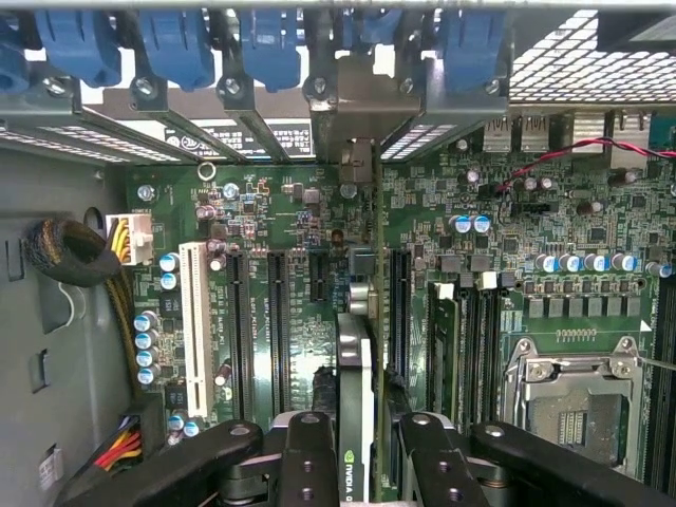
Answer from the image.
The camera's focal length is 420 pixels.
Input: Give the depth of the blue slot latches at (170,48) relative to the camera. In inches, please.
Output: 3.2 inches
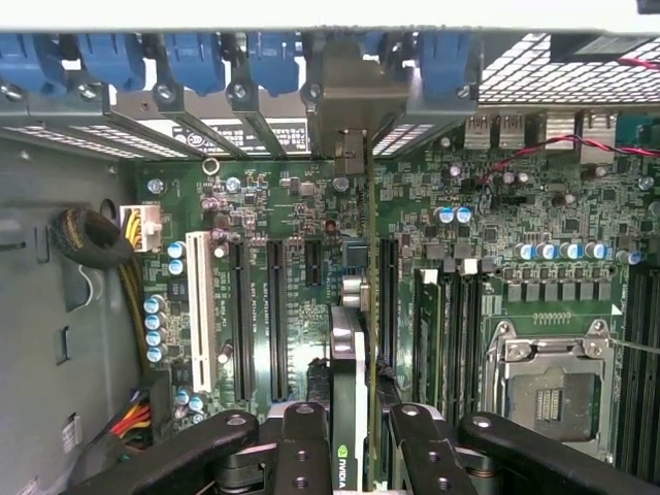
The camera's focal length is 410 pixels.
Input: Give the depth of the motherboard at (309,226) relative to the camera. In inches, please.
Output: 8.7 inches
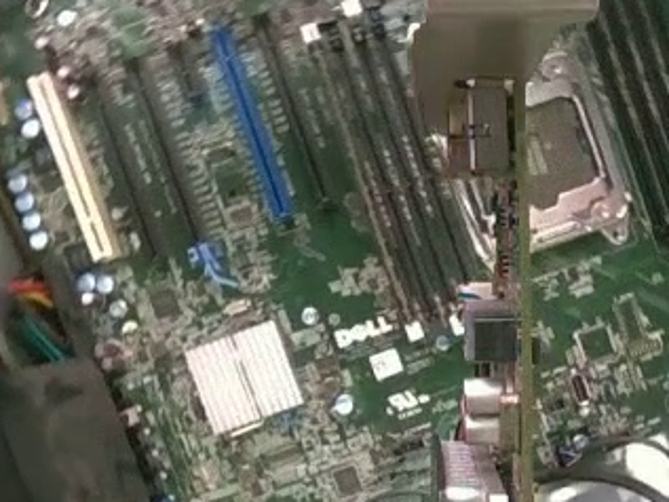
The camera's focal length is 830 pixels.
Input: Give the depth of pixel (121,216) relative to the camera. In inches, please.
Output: 15.4 inches
